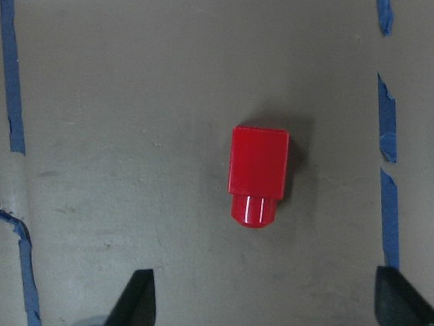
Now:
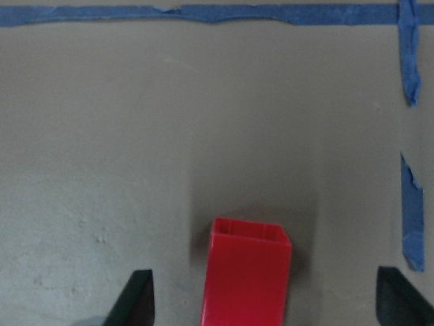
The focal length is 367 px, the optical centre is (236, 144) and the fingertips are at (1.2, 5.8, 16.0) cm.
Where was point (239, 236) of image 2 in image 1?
[251, 129]
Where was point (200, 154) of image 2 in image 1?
[224, 80]
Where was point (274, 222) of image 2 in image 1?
[280, 127]
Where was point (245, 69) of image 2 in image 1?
[256, 13]
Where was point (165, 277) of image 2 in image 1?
[202, 170]
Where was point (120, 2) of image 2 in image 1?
out of view
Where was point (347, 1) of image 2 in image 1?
out of view
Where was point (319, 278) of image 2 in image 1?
[315, 168]
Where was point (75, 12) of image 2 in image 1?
out of view
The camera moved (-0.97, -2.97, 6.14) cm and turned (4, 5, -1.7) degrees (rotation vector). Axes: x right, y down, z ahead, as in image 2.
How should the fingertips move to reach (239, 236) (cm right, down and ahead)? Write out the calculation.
Match in image 1: (251, 129)
Lens distortion: small
With the camera's turn undone = (251, 129) rotated by (-4, -5, 1.7) degrees = (219, 155)
Disparity in y = 155 - 236 = -81 px
Pixels from centre = 155 - 144 = 11 px
Depth = (focal length * move down - pixels from centre * move ahead) / disparity = (367 * (-2.97) - 11 * 6.14) / (-81) = (-1089.99 - 67.54) / (-81) = -1157.53 / (-81) = 14.3 cm
Right of the camera = (x - centre x) * depth / focal length = (239 - 236) * 14.3 / 367 = 0.1 cm
Down from the camera = (y - centre y) * depth / focal length = (236 - 144) * 14.3 / 367 = 3.6 cm
From the fingertips = (right, down, depth) - fingertips = (0.1, 3.6, 14.3) - (1.2, 5.8, 16.0) = (-1.1, -2.2, -1.7) cm
Between the fingers? no
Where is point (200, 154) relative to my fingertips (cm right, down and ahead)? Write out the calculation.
Match in image 1: (224, 80)
Lens distortion: small
With the camera's turn undone = (224, 80) rotated by (-4, -5, 1.7) degrees = (194, 105)
Disparity in y = 105 - 154 = -49 px
Pixels from centre = 105 - 144 = -39 px
Depth = (focal length * move down - pixels from centre * move ahead) / disparity = (367 * (-2.97) - (-39) * 6.14) / (-49) = (-1089.99 - (-239.46)) / (-49) = -850.53 / (-49) = 17.4 cm
Right of the camera = (x - centre x) * depth / focal length = (200 - 236) * 17.4 / 367 = -1.7 cm
Down from the camera = (y - centre y) * depth / focal length = (154 - 144) * 17.4 / 367 = 0.5 cm
From the fingertips = (right, down, depth) - fingertips = (-1.7, 0.5, 17.4) - (1.2, 5.8, 16.0) = (-2.9, -5.3, 1.4) cm
Between the fingers? no
